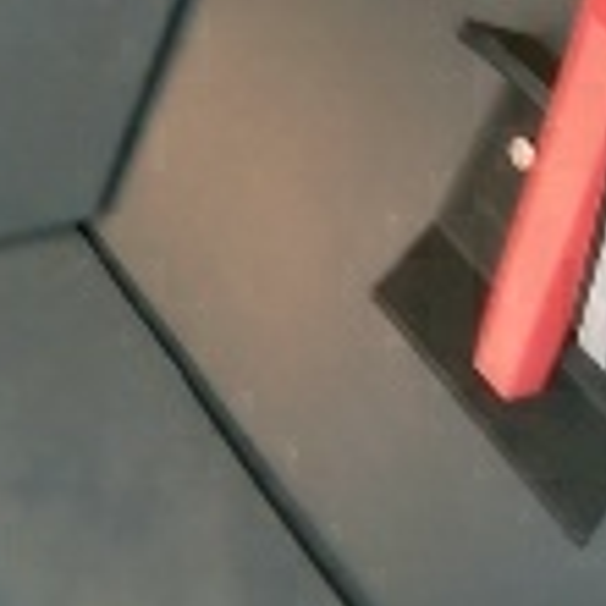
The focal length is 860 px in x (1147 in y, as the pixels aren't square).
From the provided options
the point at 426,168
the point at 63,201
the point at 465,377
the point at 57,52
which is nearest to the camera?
the point at 465,377

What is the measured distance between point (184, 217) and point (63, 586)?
158 millimetres

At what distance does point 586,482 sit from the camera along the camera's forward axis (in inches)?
13.55

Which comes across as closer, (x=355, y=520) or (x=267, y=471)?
(x=355, y=520)

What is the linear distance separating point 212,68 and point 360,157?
9.7 cm

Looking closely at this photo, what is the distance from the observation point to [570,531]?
1.112 feet

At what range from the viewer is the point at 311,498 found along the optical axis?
45.5cm

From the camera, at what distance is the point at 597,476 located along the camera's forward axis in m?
0.345

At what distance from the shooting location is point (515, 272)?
31.3 centimetres

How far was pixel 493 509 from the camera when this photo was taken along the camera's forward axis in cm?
39.7

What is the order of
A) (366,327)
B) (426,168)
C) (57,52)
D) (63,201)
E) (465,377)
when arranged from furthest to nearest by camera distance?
1. (63,201)
2. (57,52)
3. (366,327)
4. (426,168)
5. (465,377)

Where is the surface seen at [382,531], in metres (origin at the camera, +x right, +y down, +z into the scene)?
(0.041, 0.086, 0.432)

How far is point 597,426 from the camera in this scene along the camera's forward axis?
353 millimetres

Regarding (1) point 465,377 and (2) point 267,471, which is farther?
(2) point 267,471

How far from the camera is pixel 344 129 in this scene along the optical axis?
419mm

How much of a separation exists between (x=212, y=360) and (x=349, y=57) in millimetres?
151

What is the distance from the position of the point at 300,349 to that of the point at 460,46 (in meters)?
0.143

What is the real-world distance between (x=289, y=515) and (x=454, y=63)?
0.656ft

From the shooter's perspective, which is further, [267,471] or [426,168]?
[267,471]

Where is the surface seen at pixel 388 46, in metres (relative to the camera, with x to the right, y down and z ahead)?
(0.041, -0.091, 0.401)

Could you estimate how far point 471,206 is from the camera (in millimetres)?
379

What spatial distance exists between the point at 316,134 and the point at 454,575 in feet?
0.573

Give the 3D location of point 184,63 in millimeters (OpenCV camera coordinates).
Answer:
(-64, -98, 471)
